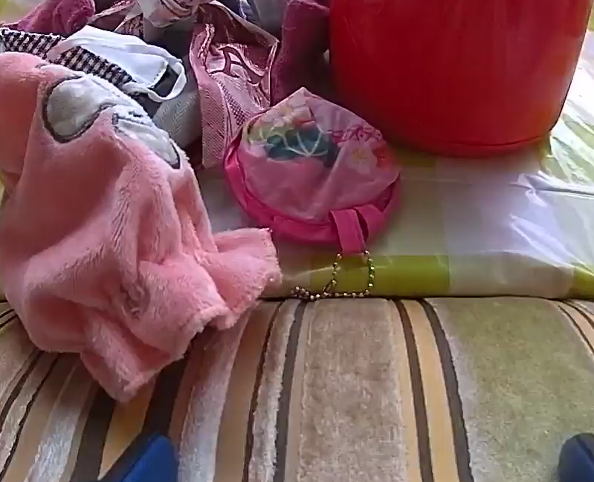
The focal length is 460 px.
Input: Is it the case that the point at (459, 379) is closer to the camera than the point at (589, 64)?
Output: Yep.
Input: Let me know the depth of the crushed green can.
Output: Crushed green can not visible.
Input: How far apart, point to point, are the point at (375, 364) and the point at (527, 143)?
Output: 15.6 cm.
Input: Locate the round pink pouch and estimate the distance from the camera (cm).
Output: (314, 165), 18.5 cm
